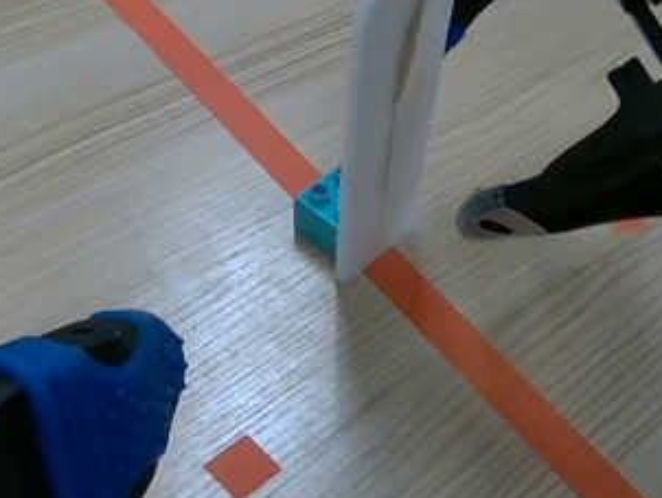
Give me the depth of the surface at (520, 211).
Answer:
Its depth is about 11.3 inches.
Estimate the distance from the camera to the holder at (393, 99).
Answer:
I'd say 11.7 inches.
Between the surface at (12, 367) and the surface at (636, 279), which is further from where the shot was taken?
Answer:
Farther: the surface at (636, 279)
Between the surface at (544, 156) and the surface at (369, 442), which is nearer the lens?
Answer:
The surface at (369, 442).
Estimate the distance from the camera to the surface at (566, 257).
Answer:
Somewhere near 14.9 inches.
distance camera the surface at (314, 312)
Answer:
Somewhere near 13.9 inches.
